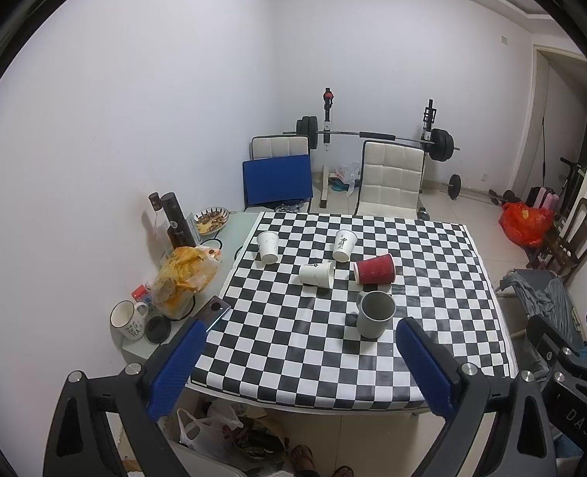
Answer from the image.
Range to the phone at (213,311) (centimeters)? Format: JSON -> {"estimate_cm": 63.4}
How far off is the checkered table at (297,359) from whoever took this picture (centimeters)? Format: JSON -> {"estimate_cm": 52.2}
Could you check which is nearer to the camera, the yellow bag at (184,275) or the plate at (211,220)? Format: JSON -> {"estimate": "yellow bag"}
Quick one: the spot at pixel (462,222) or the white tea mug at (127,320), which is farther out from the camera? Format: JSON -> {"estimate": "spot at pixel (462,222)"}
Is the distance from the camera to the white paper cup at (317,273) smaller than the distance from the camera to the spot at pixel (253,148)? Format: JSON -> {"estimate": true}
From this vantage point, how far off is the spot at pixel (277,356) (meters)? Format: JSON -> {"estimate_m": 0.533}
